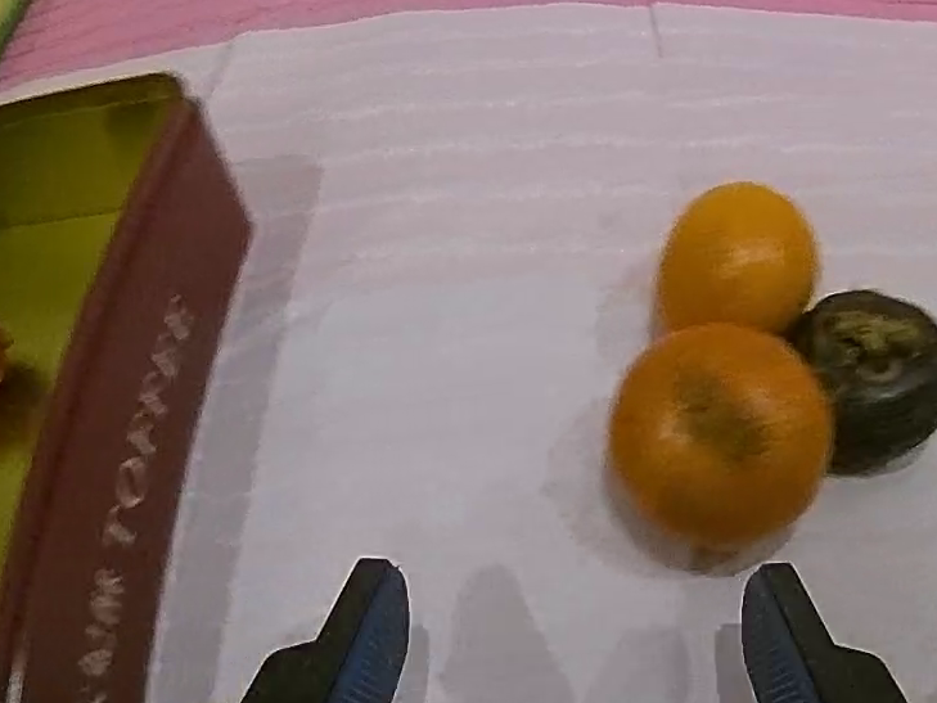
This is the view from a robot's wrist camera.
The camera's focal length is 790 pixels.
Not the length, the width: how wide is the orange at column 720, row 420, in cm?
4.0 centimeters.
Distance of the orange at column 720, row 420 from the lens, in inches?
5.3 inches.
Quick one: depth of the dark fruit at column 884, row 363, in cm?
14.9 centimeters.
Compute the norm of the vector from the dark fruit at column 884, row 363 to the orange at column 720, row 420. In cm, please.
4.1 centimeters.
